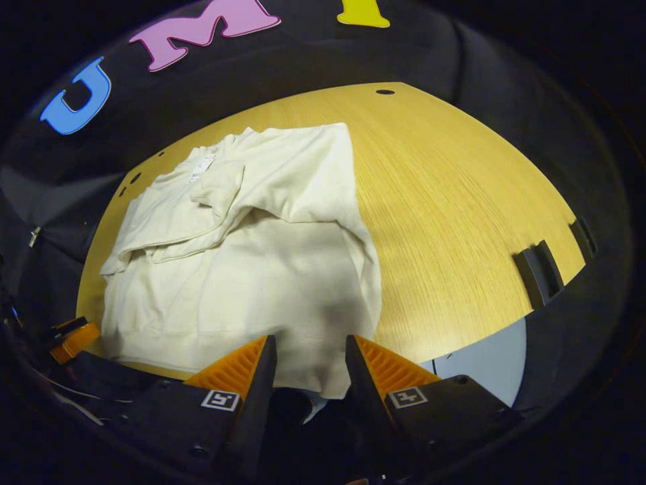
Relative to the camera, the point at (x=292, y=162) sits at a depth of 0.25 metres.
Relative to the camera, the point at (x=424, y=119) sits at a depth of 0.35 metres.
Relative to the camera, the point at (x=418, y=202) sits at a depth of 0.24 metres.
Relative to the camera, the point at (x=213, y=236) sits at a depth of 0.25 metres.
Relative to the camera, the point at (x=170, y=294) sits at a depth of 0.23 metres.
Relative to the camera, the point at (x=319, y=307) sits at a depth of 0.19 metres.
